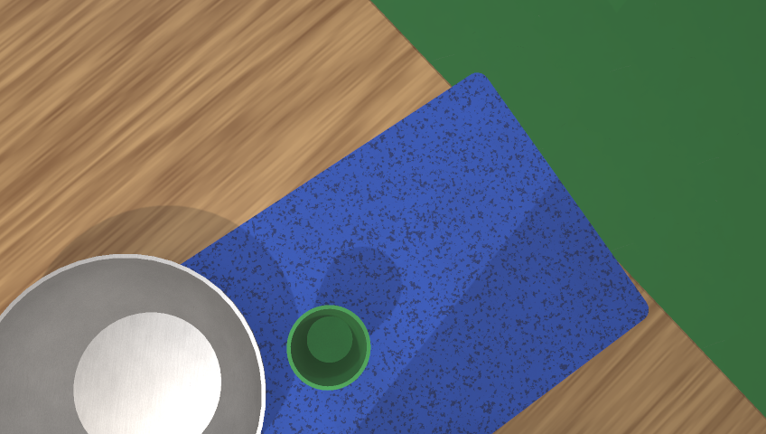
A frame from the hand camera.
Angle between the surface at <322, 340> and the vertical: 90°
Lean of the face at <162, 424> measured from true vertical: 90°
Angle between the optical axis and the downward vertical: 8°
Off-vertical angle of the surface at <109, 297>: 41°
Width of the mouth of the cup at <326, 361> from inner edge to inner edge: 1.9 in
